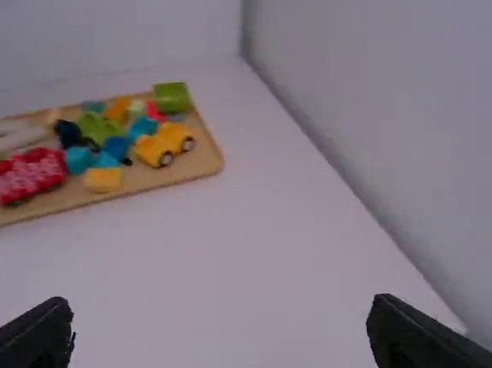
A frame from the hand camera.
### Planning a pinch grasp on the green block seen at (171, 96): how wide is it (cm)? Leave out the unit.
6.4

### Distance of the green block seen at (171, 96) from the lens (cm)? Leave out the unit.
61.6

